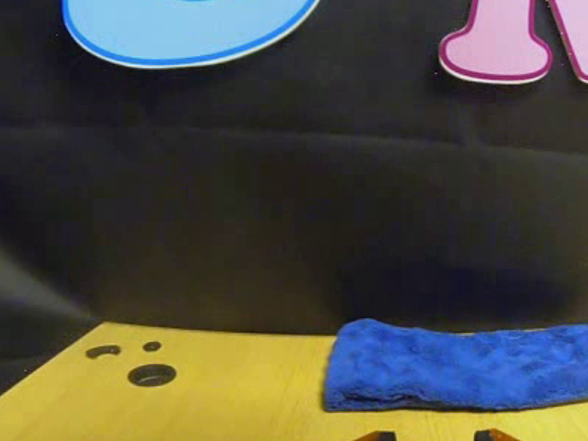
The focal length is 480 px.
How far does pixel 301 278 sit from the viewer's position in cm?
54.9

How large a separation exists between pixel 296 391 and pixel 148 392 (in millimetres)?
156

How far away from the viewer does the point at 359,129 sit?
46.4 cm

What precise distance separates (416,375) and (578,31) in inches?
17.12

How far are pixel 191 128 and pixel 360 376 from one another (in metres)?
0.321

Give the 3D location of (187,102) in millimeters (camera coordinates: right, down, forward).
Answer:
(-113, -131, 465)

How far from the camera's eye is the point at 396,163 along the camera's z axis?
0.474 meters

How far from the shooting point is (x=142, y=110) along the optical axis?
47.1cm

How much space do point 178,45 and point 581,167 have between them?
445 millimetres

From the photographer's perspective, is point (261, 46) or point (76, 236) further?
point (76, 236)

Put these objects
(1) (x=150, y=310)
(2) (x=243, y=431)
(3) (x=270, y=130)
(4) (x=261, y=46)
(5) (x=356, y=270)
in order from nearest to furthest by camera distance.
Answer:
1. (2) (x=243, y=431)
2. (4) (x=261, y=46)
3. (3) (x=270, y=130)
4. (5) (x=356, y=270)
5. (1) (x=150, y=310)

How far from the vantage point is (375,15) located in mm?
419

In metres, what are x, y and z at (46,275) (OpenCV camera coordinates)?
(-0.342, 0.080, 0.582)

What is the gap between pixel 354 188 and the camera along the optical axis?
491 millimetres

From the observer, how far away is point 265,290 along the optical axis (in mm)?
564

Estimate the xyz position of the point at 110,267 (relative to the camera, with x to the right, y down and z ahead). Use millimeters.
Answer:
(-236, 64, 574)

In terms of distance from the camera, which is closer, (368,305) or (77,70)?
(77,70)

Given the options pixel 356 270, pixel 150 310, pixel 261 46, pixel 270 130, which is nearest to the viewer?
pixel 261 46

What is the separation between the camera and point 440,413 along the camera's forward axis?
0.395 meters

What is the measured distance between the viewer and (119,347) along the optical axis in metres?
0.564

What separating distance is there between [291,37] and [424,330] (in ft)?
1.309

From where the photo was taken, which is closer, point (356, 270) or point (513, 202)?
point (513, 202)

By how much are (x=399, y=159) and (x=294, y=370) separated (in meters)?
0.279
